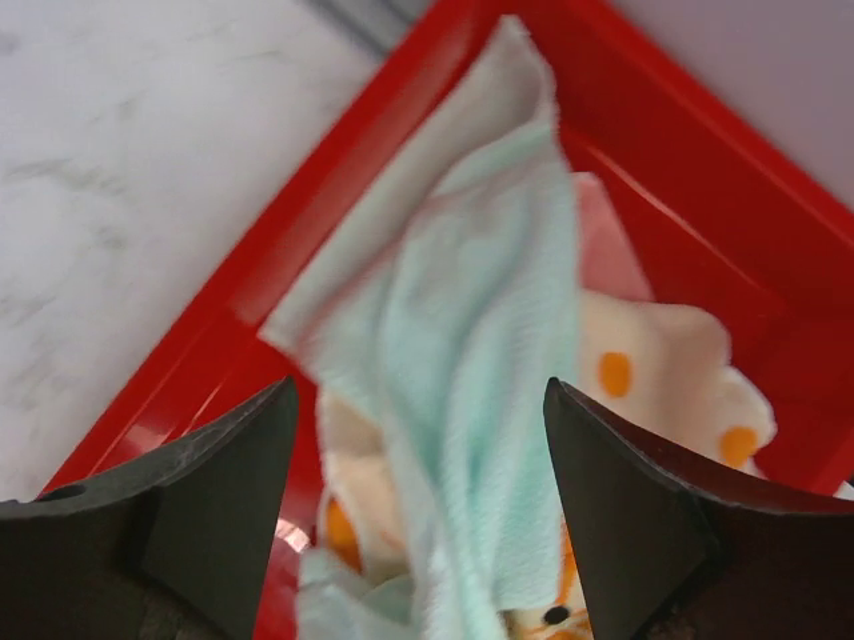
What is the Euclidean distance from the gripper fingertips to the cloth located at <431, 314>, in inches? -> 4.5
